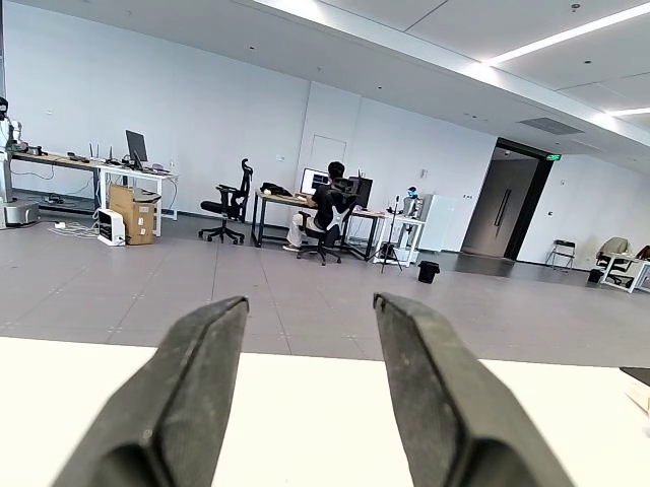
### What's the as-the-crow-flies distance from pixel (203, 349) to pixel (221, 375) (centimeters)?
~1.1 cm

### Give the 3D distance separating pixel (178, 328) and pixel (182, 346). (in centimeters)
~0.7 cm

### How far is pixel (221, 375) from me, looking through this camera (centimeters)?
~7.6 cm

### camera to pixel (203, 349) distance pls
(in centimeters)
~6.9 cm

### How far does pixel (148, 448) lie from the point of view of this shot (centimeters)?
~5.4 cm

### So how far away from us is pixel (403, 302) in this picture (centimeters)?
~8.5 cm

